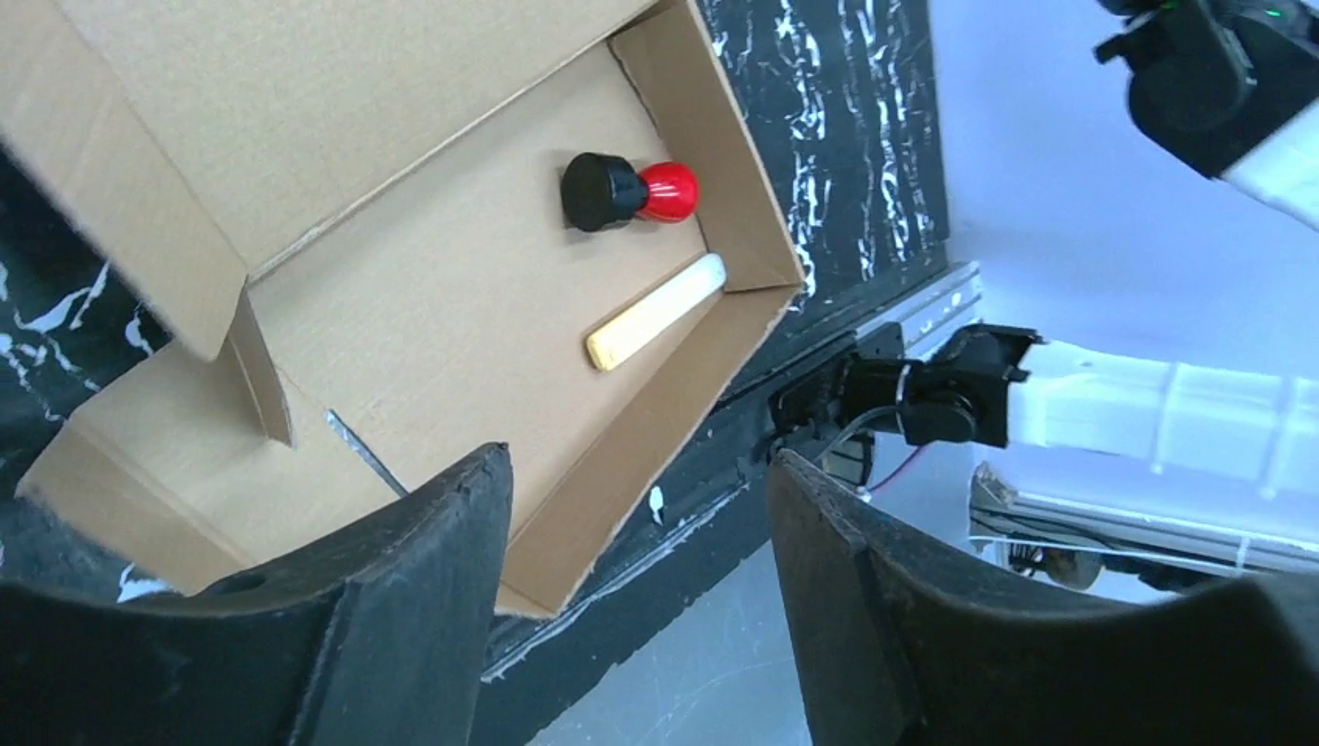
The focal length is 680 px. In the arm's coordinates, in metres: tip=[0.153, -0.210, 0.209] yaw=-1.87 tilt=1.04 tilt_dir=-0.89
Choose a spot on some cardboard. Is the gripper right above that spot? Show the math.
Cardboard: at (350, 159)
Where the gripper would land: (326, 392)
Offset right in the image ≈ -0.011 m (measured parallel to the ground, though from here the point appears right of the landing spot)
Offset up in the image ≈ 0.088 m
Image right, in the arm's axes = (cos(yaw), sin(yaw)) = (cos(-1.87), sin(-1.87)) = (-0.295, -0.956)
Image up, in the arm's axes = (-sin(yaw), cos(yaw)) = (0.956, -0.295)
Move = offset right · image right + offset up · image up = -0.011 · (-0.295, -0.956) + 0.088 · (0.956, -0.295) = (0.087, -0.015) m
Goal = tip + move = (0.153, -0.210) + (0.087, -0.015) = (0.240, -0.225) m
Distance to move = √(0.087² + (-0.015)²) = 0.088 m
Lined up (within 0.02 m)? 0.088 ≥ 0.02, so no
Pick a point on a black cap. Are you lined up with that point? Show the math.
Black cap: at (602, 187)
Where the gripper would land: (326, 392)
Offset right in the image ≈ 0.131 m
Offset up in the image ≈ 0.102 m
Image right, in the arm's axes = (cos(yaw), sin(yaw)) = (cos(-1.87), sin(-1.87)) = (-0.295, -0.956)
Image up, in the arm's axes = (-sin(yaw), cos(yaw)) = (0.956, -0.295)
Move = offset right · image right + offset up · image up = 0.131 · (-0.295, -0.956) + 0.102 · (0.956, -0.295) = (0.059, -0.155) m
Goal = tip + move = (0.153, -0.210) + (0.059, -0.155) = (0.212, -0.365) m
Distance to move = √(0.059² + (-0.155)²) = 0.166 m
Lined up (within 0.02 m)? 0.166 ≥ 0.02, so no
